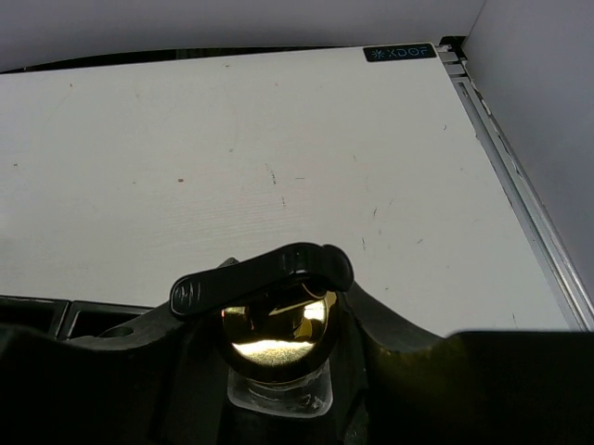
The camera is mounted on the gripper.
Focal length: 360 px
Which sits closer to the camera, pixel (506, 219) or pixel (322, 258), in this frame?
Closer: pixel (322, 258)
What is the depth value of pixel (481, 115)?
About 534 mm from the camera.
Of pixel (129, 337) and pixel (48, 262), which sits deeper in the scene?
Pixel (48, 262) is further.
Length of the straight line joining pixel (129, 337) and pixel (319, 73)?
Roughly 526 mm in a straight line.
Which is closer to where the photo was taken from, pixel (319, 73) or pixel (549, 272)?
pixel (549, 272)
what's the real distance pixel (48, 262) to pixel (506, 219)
My estimate is 518 mm.
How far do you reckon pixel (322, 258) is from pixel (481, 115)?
I get 544 mm.
